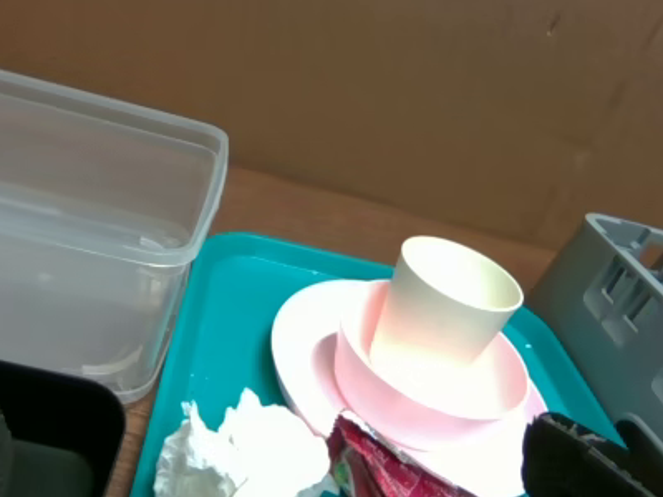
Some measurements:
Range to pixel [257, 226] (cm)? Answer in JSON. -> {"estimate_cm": 50.6}
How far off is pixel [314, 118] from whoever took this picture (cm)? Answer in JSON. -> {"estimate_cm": 58.7}
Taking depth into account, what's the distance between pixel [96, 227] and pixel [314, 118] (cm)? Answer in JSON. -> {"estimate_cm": 27.5}
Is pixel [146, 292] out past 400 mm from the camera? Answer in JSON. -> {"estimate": false}
